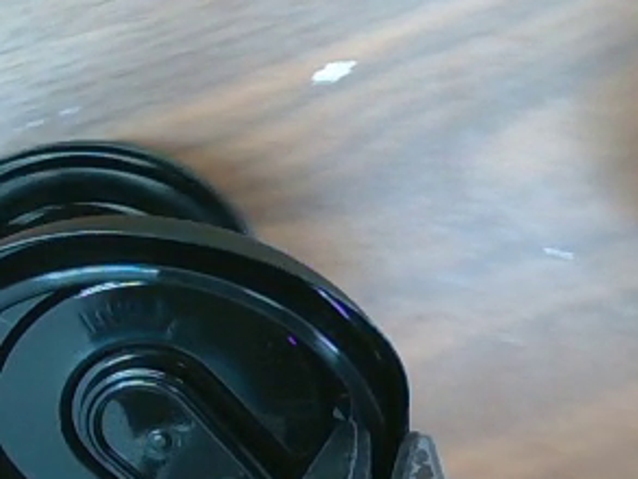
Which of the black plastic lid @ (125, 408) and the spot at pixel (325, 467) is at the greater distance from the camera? The black plastic lid @ (125, 408).
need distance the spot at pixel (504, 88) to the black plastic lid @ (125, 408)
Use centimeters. 15.5 centimeters.
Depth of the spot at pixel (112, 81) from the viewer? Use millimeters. 246 millimeters.
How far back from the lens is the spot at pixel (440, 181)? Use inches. 10.1 inches.
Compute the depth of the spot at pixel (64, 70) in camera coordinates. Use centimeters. 24.5 centimeters.
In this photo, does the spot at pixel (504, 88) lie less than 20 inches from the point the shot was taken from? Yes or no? Yes.
